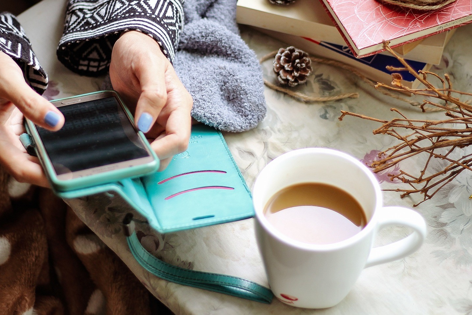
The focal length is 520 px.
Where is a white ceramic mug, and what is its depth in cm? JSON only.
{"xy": [334, 259], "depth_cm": 33.0}
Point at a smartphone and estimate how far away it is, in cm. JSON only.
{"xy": [93, 143], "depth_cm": 40.6}
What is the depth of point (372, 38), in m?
0.473
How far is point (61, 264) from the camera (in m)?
0.597
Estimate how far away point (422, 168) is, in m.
0.460
